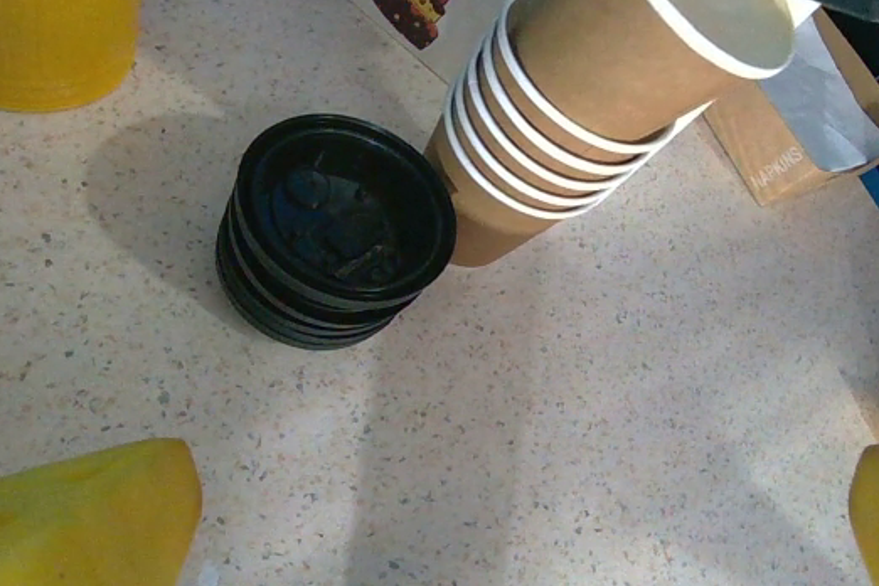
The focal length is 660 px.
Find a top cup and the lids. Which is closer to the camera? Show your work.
Top cup: at (639, 21), depth ≈ 20.5 cm
Lids: at (335, 226), depth ≈ 27.3 cm
Compare the depths: 20.5 < 27.3
Closer: top cup
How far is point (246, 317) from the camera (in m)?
0.28
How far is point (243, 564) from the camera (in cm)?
25.1
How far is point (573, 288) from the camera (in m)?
0.40
